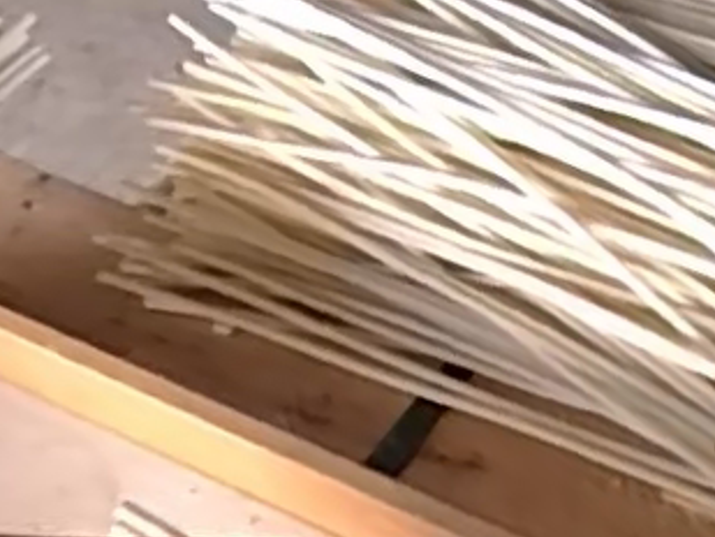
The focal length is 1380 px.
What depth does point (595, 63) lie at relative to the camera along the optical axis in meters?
0.84

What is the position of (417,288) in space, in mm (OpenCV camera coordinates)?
(38, 12, 852)

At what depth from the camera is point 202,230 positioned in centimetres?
94.3

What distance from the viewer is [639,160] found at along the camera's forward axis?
0.79m

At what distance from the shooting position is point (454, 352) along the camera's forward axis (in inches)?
32.67

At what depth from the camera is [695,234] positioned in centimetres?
76.7

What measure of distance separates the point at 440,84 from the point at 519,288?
150 mm

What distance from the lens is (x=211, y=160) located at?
0.96 metres

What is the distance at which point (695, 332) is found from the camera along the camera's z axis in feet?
2.45

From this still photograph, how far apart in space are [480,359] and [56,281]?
12.24 inches

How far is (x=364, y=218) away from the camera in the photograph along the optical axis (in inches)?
34.36

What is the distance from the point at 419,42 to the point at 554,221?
17.2 centimetres

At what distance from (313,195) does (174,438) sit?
24.5 centimetres

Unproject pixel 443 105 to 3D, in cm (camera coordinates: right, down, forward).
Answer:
(5.5, -10.3, 87.0)

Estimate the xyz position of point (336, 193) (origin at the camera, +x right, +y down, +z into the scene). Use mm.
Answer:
(-11, -48, 886)

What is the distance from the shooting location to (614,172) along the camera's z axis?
0.79m
